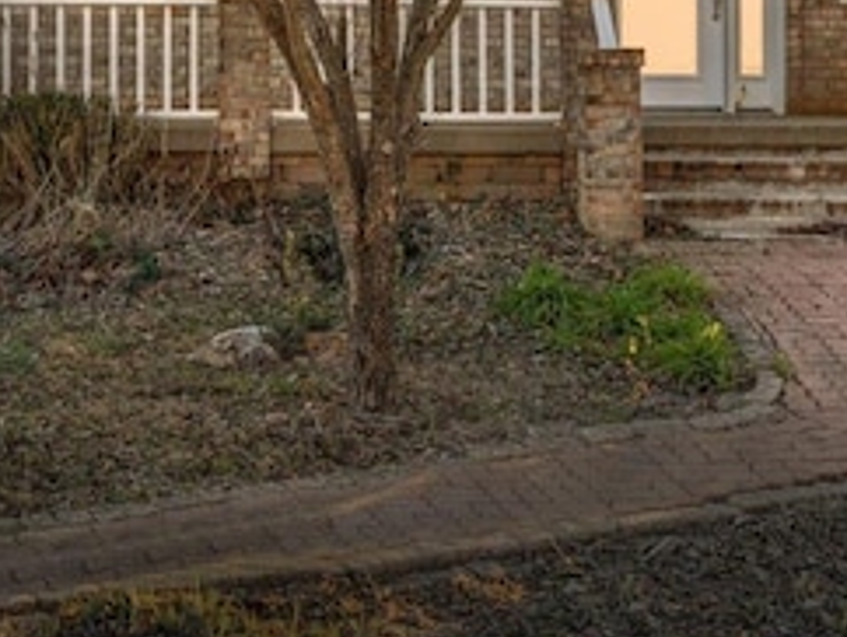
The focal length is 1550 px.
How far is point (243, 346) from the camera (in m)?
6.953
